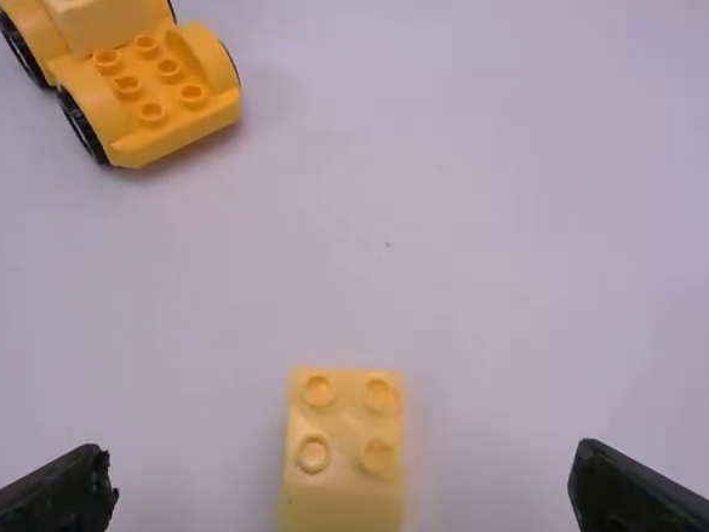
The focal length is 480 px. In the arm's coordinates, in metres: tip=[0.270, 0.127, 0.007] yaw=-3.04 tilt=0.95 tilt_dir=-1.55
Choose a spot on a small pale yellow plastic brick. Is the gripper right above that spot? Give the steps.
Small pale yellow plastic brick: at (346, 459)
Going straight down, the gripper lands at: (328, 486)
Offset right in the image ≈ 0.004 m
Offset up in the image ≈ 0.006 m
Image right, in the arm's axes = (cos(yaw), sin(yaw)) = (cos(-3.04), sin(-3.04)) = (-0.995, -0.101)
Image up, in the arm's axes = (-sin(yaw), cos(yaw)) = (0.101, -0.995)
Move = offset right · image right + offset up · image up = 0.004 · (-0.995, -0.101) + 0.006 · (0.101, -0.995) = (-0.003, -0.006) m
Goal = tip + move = (0.270, 0.127) + (-0.003, -0.006) = (0.267, 0.121) m
Length of the move = √((-0.003)² + (-0.006)²) = 0.007 m
Lined up (within 0.02 m)? 0.007 < 0.02, so yes
